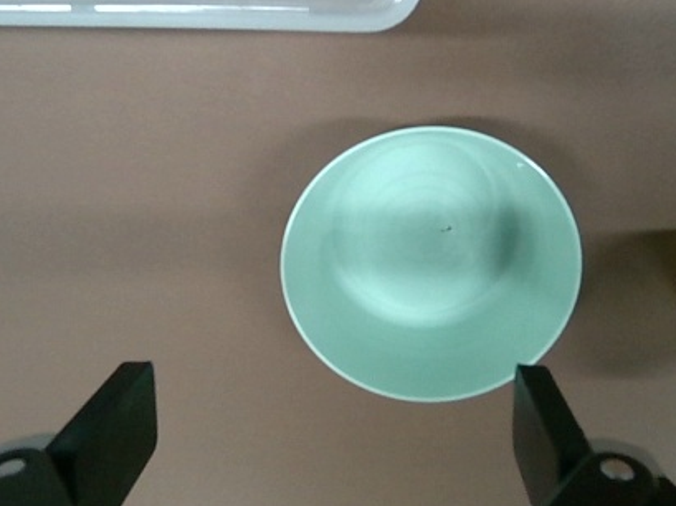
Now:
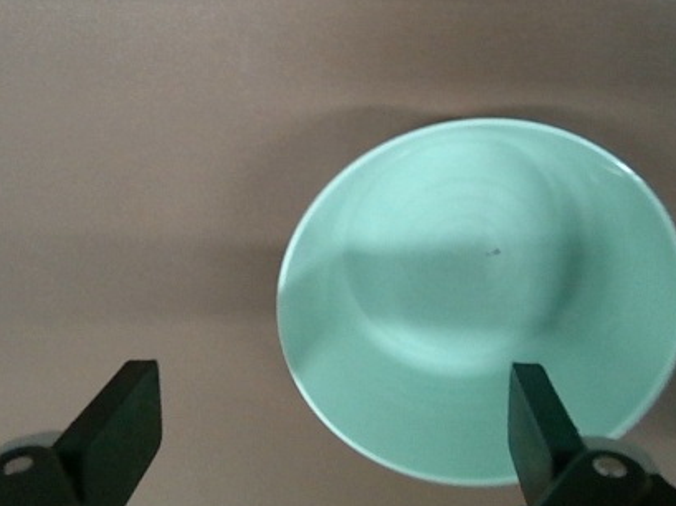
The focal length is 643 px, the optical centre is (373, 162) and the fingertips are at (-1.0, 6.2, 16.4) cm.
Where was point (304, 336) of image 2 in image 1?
[302, 296]
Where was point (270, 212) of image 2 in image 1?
[273, 200]
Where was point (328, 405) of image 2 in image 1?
[321, 345]
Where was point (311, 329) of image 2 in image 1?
[307, 291]
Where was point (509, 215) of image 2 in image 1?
[458, 200]
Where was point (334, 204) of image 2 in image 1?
[322, 194]
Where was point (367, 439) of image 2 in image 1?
[351, 369]
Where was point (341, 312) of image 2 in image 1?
[331, 278]
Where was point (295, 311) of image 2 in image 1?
[294, 277]
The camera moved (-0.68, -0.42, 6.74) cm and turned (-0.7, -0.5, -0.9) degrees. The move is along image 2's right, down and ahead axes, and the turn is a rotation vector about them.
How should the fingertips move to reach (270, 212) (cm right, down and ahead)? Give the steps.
Match in image 1: (273, 200)
Lens distortion: small
With the camera's turn undone = (273, 200) rotated by (0.7, 0.5, 0.9) degrees = (278, 191)
Disparity in y = 191 - 212 = -21 px
Pixels from centre = 191 - 162 = 29 px
Depth = (focal length · move down - pixels from centre · move ahead) / disparity = (643 · (-0.42) - 29 · 6.74) / (-21) = (-270.06 - 195.46) / (-21) = -465.52 / (-21) = 22.2 cm
Right of the camera = (x - centre x) · depth / focal length = (270 - 373) · 22.2 / 643 = -3.6 cm
Down from the camera = (y - centre y) · depth / focal length = (212 - 162) · 22.2 / 643 = 1.7 cm
From the fingertips = (right, down, depth) - fingertips = (-3.6, 1.7, 22.2) - (-1.0, 6.2, 16.4) = (-2.6, -4.5, 5.8) cm
Between the fingers? no
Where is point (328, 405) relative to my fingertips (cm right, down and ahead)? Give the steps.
Match in image 1: (321, 345)
Lens distortion: small
With the camera's turn undone = (321, 345) rotated by (0.7, 0.5, 0.9) degrees = (324, 336)
Disparity in y = 336 - 405 = -69 px
Pixels from centre = 336 - 162 = 174 px
Depth = (focal length · move down - pixels from centre · move ahead) / disparity = (643 · (-0.42) - 174 · 6.74) / (-69) = (-270.06 - 1172.76) / (-69) = -1442.82 / (-69) = 20.9 cm
Right of the camera = (x - centre x) · depth / focal length = (328 - 373) · 20.9 / 643 = -1.5 cm
Down from the camera = (y - centre y) · depth / focal length = (405 - 162) · 20.9 / 643 = 7.9 cm
From the fingertips = (right, down, depth) - fingertips = (-1.5, 7.9, 20.9) - (-1.0, 6.2, 16.4) = (-0.5, 1.7, 4.5) cm
Between the fingers? no
